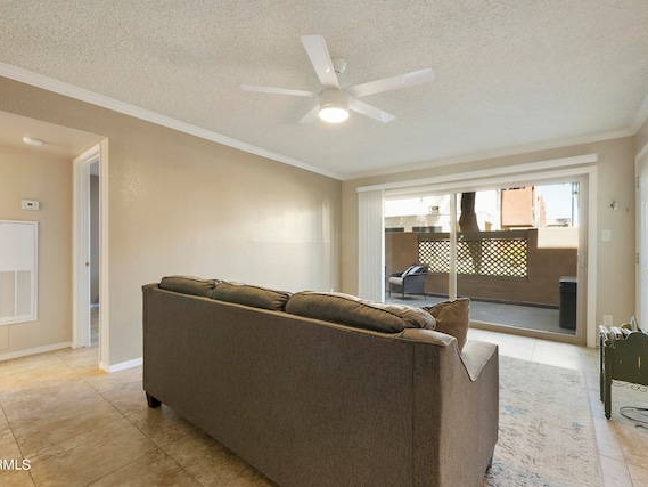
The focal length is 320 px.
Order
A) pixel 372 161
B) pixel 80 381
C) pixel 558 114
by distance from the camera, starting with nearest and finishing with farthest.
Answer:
pixel 80 381, pixel 558 114, pixel 372 161

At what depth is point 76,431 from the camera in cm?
184

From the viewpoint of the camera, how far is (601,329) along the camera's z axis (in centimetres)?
240

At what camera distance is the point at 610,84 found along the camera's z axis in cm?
251

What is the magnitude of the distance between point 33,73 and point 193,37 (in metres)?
1.38

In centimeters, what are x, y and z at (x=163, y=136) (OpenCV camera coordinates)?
(-160, -107, 310)

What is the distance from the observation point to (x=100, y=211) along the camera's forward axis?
2767 mm

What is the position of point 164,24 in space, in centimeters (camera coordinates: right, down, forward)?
(-91, -125, 178)

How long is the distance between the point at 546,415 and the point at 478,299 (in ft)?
9.37

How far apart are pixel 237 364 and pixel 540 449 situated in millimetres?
1705

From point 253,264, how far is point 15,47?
9.15 ft

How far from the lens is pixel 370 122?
3.22 m

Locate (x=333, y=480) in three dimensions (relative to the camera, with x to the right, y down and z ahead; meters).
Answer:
(0.03, 0.88, 1.18)

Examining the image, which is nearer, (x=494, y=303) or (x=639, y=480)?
(x=639, y=480)

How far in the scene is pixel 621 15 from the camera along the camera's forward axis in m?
1.77

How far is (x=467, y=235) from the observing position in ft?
15.5

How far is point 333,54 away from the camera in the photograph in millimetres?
2072

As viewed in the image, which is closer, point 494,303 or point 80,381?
point 80,381

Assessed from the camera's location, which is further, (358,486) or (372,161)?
(372,161)

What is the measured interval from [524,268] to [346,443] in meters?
4.37

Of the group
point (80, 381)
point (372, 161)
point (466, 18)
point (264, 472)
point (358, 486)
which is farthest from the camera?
point (372, 161)

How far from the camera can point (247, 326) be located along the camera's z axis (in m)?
1.45

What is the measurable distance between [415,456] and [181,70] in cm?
262
